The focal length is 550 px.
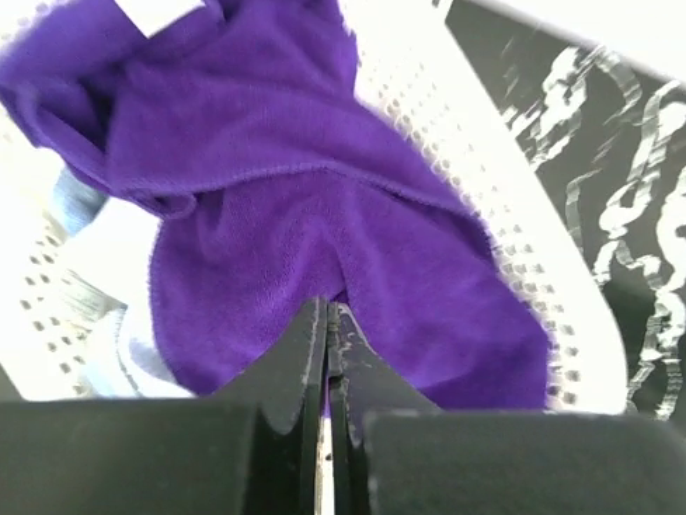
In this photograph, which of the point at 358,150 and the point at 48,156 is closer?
the point at 358,150

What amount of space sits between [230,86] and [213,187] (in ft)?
0.181

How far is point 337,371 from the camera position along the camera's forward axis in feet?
0.316

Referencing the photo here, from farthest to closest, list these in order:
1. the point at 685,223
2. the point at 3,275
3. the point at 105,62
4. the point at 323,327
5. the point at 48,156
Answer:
the point at 685,223 → the point at 48,156 → the point at 105,62 → the point at 3,275 → the point at 323,327

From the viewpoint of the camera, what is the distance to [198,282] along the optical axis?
0.851 ft

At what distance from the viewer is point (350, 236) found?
25.8 cm

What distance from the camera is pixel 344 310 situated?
0.137m

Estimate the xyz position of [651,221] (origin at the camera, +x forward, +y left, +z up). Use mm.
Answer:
(356, -201, 24)

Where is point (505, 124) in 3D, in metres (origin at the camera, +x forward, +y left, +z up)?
(0.347, -0.103, 0.085)

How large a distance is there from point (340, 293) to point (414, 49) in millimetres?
124

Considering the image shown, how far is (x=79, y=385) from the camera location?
0.822 feet

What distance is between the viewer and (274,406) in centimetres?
7.9

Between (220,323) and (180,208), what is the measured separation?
0.207 feet

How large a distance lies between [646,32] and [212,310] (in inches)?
12.53

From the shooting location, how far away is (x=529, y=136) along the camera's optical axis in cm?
34.8

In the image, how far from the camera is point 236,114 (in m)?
0.273

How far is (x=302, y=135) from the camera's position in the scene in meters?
0.276

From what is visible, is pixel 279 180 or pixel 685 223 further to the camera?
pixel 685 223

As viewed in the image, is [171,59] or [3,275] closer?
[3,275]

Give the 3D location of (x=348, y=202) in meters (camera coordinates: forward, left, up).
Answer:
(0.263, -0.003, 0.026)

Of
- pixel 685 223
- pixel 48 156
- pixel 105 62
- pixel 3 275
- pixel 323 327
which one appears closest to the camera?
pixel 323 327

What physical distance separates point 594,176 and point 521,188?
12.3 cm
